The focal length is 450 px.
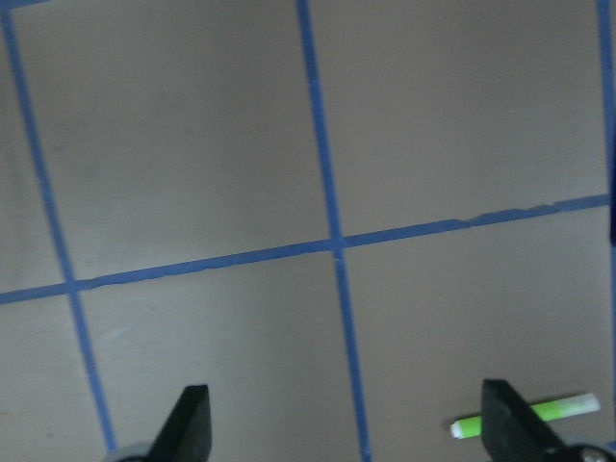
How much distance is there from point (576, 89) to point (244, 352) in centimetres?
35.8

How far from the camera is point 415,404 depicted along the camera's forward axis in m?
0.41

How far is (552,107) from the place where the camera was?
36.5 cm

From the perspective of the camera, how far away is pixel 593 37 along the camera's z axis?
0.35 metres

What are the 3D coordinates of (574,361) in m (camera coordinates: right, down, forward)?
(0.240, 0.118, 0.405)

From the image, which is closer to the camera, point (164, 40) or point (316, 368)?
point (164, 40)

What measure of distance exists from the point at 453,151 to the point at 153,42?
0.26m

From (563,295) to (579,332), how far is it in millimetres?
40

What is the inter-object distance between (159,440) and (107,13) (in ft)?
1.16

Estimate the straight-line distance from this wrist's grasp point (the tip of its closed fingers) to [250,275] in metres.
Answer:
0.24

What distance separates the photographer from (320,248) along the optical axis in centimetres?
38.7

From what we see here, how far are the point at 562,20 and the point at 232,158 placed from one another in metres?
0.29

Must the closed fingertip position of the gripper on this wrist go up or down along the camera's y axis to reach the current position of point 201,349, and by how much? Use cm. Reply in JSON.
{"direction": "down", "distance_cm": 5.0}

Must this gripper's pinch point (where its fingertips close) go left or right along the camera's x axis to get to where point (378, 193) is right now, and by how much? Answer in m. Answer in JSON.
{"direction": "right", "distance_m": 0.046}

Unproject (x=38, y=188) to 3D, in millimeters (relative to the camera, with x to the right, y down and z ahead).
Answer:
(-232, -37, 380)

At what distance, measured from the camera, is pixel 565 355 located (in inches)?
15.90

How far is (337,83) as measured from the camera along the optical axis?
0.36 m

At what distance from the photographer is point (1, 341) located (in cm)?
40.6

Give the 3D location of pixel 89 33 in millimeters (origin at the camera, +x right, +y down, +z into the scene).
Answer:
(-176, -159, 358)

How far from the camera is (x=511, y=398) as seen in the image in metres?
0.13

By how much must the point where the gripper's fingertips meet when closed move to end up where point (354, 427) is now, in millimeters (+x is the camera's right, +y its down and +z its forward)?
(30, 126, 258)

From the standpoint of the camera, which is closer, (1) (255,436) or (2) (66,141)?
(2) (66,141)

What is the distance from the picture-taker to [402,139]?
370 mm

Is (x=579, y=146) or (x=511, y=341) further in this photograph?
(x=511, y=341)

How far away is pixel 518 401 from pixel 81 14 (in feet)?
1.31
